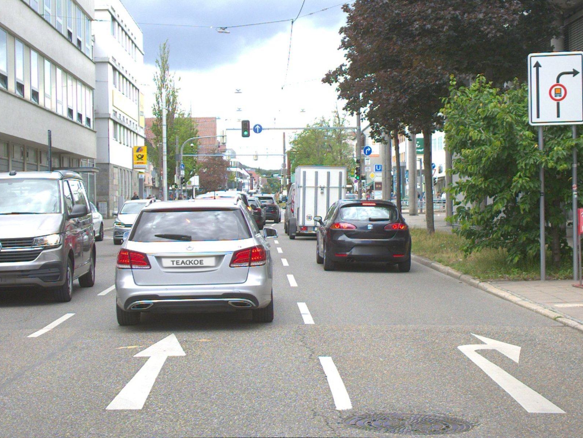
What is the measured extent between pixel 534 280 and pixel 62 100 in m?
40.5

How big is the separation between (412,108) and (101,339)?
23769mm

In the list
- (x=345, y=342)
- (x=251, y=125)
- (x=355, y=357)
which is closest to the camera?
(x=355, y=357)

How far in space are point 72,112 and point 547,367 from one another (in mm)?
51910

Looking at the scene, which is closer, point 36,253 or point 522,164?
point 36,253

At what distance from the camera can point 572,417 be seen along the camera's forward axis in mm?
8725

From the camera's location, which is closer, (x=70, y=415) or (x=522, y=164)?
(x=70, y=415)

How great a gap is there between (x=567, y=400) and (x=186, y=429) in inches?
119

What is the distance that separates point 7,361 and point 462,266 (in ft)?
46.5

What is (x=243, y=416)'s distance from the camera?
8500 mm

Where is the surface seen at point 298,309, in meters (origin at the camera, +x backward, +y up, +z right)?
(-16.70, -1.20, 0.09)

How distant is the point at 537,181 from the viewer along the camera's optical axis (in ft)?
77.9

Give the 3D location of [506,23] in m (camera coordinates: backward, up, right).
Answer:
(-26.52, 4.11, 4.55)

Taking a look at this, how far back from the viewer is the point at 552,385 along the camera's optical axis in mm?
10180

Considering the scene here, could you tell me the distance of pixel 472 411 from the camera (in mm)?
8824

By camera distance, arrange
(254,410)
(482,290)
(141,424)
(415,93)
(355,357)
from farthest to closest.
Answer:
(415,93)
(482,290)
(355,357)
(254,410)
(141,424)

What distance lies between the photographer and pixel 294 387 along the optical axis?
9.78 meters

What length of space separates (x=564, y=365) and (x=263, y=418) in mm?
3908

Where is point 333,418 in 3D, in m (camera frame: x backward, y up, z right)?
(-8.50, -1.34, 0.29)

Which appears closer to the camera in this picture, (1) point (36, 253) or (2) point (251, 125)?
(1) point (36, 253)

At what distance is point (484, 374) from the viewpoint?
1071cm

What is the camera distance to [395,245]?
2414 cm

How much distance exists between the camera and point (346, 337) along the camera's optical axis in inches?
526
